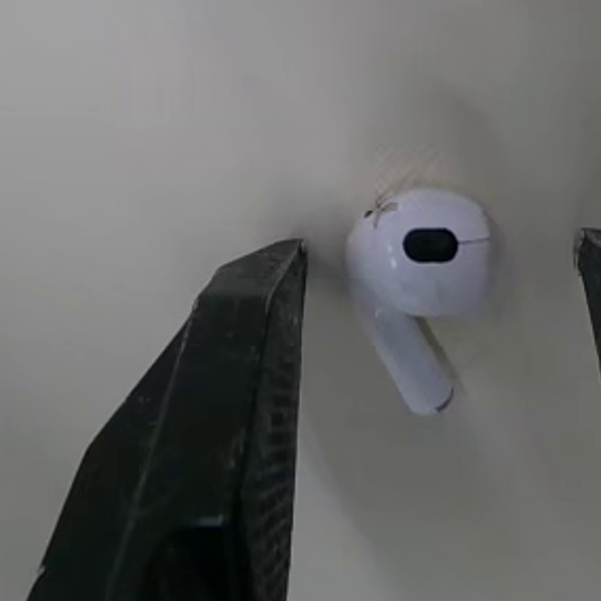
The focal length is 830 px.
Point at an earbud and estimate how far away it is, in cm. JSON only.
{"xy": [420, 251], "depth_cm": 9.7}
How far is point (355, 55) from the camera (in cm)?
9.5
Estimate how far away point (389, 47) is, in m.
0.095
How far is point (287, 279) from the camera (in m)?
0.081
